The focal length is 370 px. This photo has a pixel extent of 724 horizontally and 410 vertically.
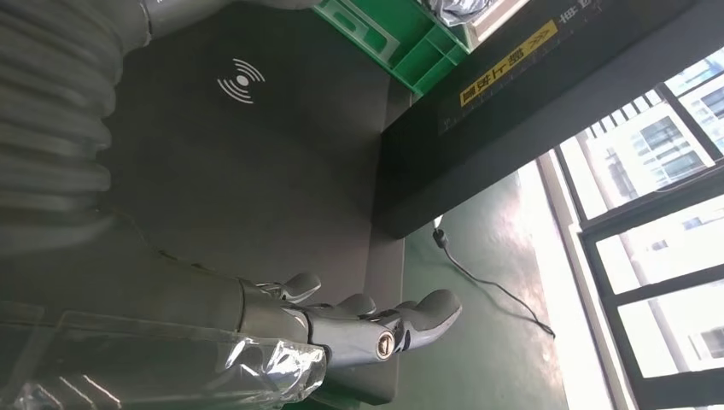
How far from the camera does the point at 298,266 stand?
265 millimetres

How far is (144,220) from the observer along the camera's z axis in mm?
209

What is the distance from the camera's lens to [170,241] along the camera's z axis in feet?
0.698
